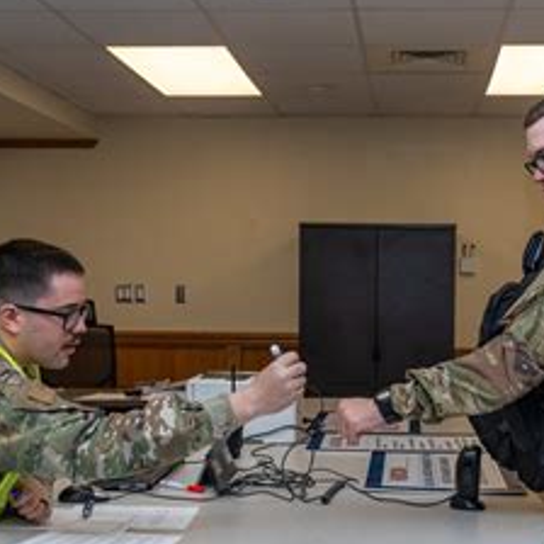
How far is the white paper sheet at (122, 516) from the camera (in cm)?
190.1
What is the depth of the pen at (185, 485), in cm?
218.5
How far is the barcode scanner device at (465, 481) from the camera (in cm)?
202.1
